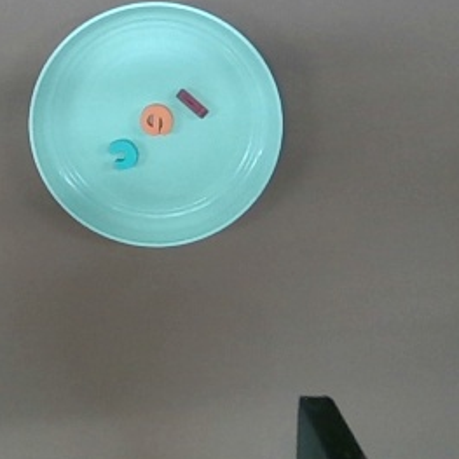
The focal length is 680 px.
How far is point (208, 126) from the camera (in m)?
0.547
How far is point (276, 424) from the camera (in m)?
0.639
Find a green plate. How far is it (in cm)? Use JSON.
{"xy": [198, 175], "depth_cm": 55.8}
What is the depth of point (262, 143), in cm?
53.8
